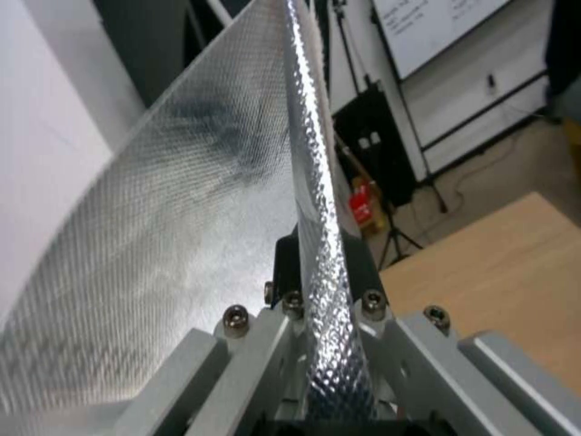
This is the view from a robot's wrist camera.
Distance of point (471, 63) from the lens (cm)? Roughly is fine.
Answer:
208 centimetres.
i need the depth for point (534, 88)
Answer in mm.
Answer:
2116 millimetres.
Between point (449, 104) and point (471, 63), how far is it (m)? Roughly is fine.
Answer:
0.24 metres.
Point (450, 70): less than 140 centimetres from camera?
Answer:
No.
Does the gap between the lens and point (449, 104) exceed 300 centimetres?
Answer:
No.
